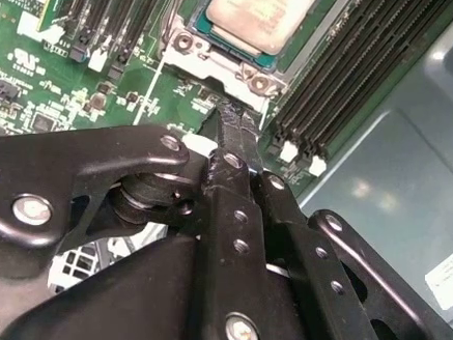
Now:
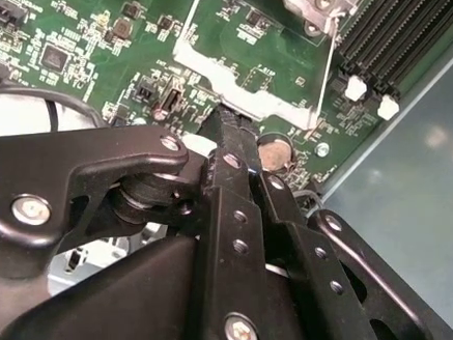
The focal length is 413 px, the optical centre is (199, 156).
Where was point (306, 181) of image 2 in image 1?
hidden
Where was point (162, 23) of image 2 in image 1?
[129, 97]
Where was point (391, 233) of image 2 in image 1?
hidden
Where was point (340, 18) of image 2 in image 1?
[274, 96]
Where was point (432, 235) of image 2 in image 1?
hidden
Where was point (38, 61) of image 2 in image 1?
[30, 126]
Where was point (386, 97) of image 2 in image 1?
[316, 158]
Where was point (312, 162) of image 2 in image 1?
hidden
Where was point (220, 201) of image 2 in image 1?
on the gripper
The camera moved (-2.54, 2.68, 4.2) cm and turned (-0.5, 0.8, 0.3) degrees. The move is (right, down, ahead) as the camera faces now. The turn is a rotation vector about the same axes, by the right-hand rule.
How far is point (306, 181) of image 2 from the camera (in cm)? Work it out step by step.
Match in image 1: hidden, so can't triangulate
Estimated depth ≈ 24.1 cm
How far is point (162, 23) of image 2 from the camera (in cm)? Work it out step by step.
Match in image 1: (129, 97)
Lens distortion: small
Without the rotation = (129, 97) rotated by (0.5, -0.8, -0.3) degrees = (123, 94)
Parallax in y = 94 - 23 = 71 px
Pixels from centre = 94 - 156 = -62 px
Depth = (focal length · move down - pixels from centre · move ahead) / parallax = (413 · 2.68 - (-62) · 4.2) / 71 = (1106.84 - (-260.4)) / 71 = 1367.24 / 71 = 19.3 cm
